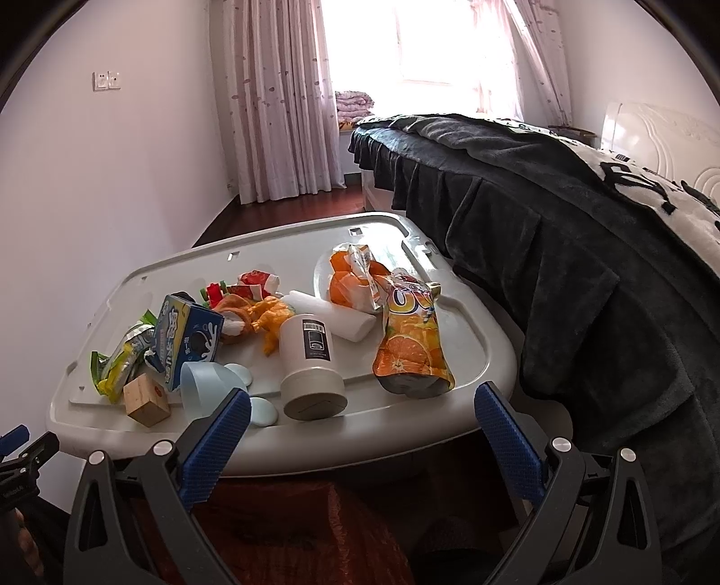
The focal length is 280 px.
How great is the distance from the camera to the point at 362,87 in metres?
1.684

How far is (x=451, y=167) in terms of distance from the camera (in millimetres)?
382

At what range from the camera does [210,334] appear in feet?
0.783

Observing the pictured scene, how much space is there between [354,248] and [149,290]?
1.290ft

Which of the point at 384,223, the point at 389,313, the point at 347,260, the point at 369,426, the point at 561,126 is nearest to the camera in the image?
the point at 369,426

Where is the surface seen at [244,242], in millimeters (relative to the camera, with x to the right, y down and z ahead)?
(-233, -140, 501)

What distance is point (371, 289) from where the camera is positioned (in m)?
0.280

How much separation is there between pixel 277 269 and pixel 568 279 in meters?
0.382

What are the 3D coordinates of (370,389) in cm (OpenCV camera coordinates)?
(0.7, 6.7, 23.3)

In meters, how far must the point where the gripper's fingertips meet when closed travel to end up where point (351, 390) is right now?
0.110

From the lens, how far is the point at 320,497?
0.683ft

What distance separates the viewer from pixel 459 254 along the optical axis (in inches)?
13.92

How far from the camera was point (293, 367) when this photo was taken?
198mm

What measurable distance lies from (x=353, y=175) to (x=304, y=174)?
1.354 feet

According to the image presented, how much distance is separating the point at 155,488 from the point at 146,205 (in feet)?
3.915

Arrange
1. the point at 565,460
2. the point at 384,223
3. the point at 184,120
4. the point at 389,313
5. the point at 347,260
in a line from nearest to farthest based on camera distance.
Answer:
the point at 565,460
the point at 389,313
the point at 347,260
the point at 384,223
the point at 184,120

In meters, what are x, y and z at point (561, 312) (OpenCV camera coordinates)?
(0.180, 0.000, 0.202)

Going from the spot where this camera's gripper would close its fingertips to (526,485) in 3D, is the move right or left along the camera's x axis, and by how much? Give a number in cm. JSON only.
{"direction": "right", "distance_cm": 4.7}

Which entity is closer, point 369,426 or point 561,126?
point 369,426

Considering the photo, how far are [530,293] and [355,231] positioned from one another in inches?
12.64

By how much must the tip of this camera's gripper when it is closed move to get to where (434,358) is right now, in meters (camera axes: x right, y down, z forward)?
(0.052, -0.003, 0.067)

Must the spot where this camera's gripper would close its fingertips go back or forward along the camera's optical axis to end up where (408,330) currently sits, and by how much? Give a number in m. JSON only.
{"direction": "forward", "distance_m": 0.079}

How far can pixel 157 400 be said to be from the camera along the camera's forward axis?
0.199 m

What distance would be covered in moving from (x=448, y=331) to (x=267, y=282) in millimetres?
225

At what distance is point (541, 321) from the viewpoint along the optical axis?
0.225m

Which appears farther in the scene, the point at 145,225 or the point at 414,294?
the point at 145,225

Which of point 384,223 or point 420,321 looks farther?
point 384,223
